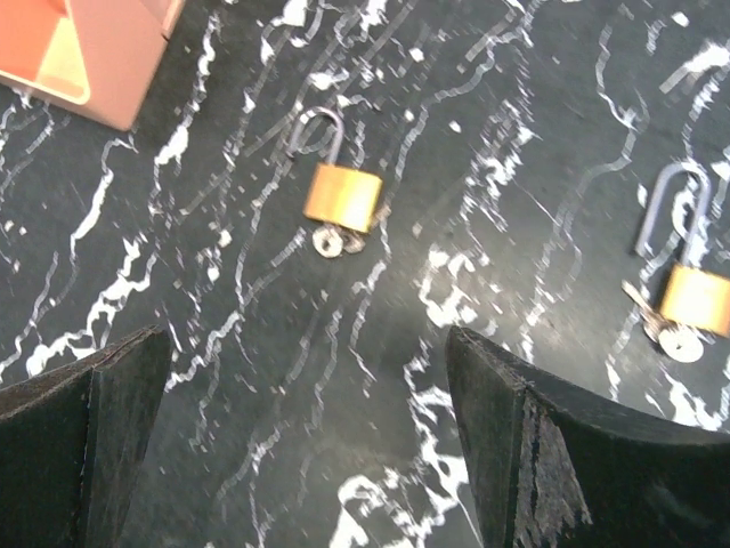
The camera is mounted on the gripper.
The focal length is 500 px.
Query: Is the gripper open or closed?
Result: The gripper is open, with a wide gap between its two fingers.
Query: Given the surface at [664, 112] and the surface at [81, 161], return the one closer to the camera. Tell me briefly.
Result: The surface at [664, 112] is closer.
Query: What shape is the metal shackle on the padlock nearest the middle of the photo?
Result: A U shape
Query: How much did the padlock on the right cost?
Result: I can't tell its price from the photo.
